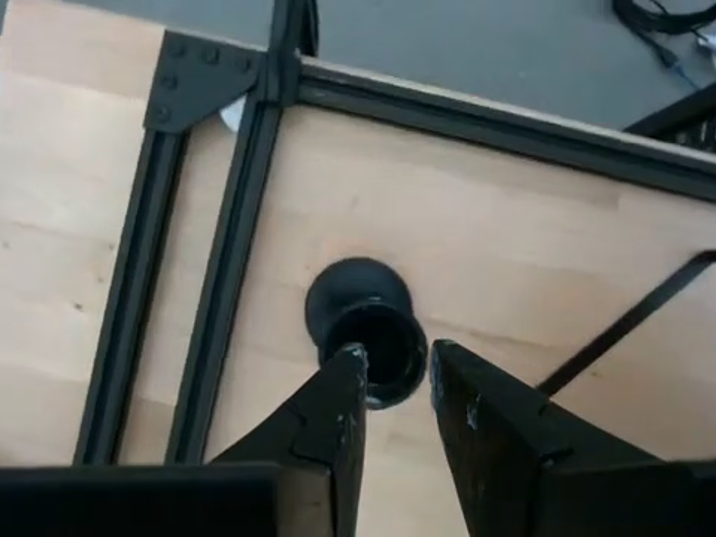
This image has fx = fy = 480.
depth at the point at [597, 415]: 30.9 cm
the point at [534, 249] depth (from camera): 30.6 cm
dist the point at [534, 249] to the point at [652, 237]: 7.5 cm
